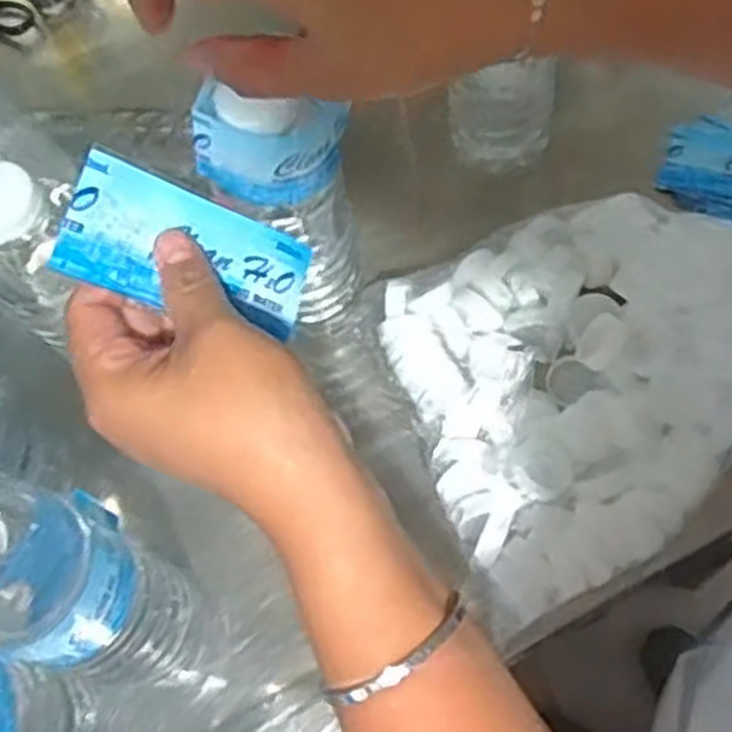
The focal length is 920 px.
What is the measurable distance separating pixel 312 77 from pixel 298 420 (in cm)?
11.2

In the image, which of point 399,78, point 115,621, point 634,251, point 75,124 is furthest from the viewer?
point 75,124

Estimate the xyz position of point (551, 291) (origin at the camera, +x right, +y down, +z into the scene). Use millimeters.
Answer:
(105, -42, 515)

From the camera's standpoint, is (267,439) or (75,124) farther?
(75,124)

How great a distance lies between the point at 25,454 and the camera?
1.686 feet

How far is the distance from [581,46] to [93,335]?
0.194m

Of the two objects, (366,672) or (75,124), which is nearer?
(366,672)

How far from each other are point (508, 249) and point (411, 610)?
0.897 feet

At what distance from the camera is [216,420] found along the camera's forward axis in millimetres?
306

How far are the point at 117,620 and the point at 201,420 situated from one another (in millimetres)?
160

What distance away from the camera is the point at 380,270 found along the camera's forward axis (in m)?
0.557

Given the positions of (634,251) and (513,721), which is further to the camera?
(634,251)

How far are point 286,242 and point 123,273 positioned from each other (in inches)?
2.51

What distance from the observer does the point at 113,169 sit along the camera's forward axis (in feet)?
1.084

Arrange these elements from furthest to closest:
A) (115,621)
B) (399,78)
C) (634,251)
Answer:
(634,251) → (115,621) → (399,78)

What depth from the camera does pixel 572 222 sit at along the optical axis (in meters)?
0.527

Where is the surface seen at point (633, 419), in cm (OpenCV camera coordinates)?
(13.8, 2.7, 47.1)

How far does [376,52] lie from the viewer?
11.40 inches

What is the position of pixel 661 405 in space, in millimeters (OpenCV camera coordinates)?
(152, 20, 470)

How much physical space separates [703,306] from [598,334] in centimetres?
5.7

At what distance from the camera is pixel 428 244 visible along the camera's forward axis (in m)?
0.568

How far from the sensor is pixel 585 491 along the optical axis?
461mm

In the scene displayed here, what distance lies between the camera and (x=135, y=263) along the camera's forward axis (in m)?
0.346
